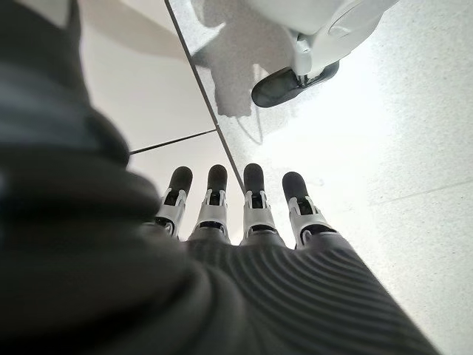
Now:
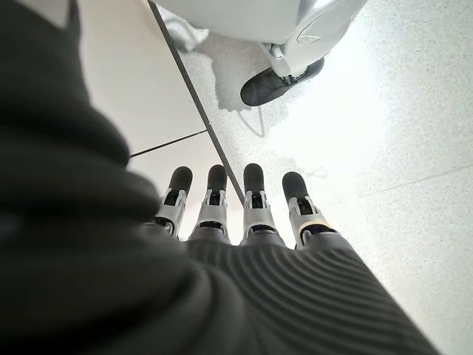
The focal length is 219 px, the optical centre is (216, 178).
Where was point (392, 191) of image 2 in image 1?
[405, 200]
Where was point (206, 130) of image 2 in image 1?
[215, 130]
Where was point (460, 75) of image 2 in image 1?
out of view
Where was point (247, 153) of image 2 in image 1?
[255, 156]
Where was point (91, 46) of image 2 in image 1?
[104, 32]
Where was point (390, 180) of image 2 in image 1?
[403, 189]
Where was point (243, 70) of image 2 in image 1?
[255, 70]
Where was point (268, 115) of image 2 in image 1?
[278, 117]
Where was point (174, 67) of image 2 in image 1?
[185, 64]
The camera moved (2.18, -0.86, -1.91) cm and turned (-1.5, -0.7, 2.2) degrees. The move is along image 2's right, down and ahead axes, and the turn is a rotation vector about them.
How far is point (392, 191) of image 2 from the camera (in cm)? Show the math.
Match in image 1: (405, 200)
Lens distortion: small
Without the rotation = (405, 200) rotated by (1.5, 0.7, -2.2) degrees = (410, 187)
Disparity in x = 410 − 392 = 18 px
Pixels from centre = 410 − 216 = 194 px
Depth = (focal length × move right − pixels from centre × move ahead) ÷ disparity = (219 × 2.18 − 194 × (-1.91)) ÷ 18 = (477.42 − (-370.54)) ÷ 18 = 847.96 ÷ 18 = 47.1 cm
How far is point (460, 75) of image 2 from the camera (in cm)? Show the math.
Match in image 1: out of view, so can't triangulate
Estimated depth ≈ 38.6 cm
